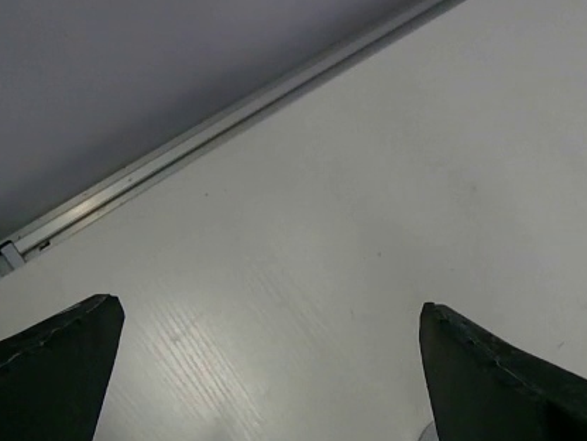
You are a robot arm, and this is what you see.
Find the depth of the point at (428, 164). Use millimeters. That's 494 millimeters.
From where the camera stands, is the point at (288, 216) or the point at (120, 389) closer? The point at (120, 389) is nearer the lens.
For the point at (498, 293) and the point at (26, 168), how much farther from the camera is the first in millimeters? 75 millimeters behind.
